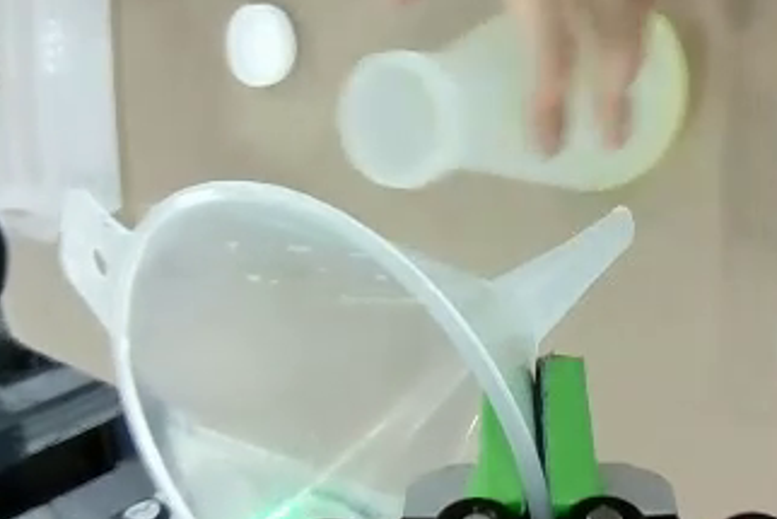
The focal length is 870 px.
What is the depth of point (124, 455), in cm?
225.3
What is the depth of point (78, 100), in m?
0.627
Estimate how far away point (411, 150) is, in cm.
29.5
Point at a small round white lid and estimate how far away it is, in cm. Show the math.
Pixel: (256, 42)
Endpoints: (260, 3), (260, 85)
Apparent size = 85 - 3 = 82 px
True size ≈ 5.3 cm
Depth = focal length * true size / apparent size = 870 * 5.3 / 82 = 56.2 cm
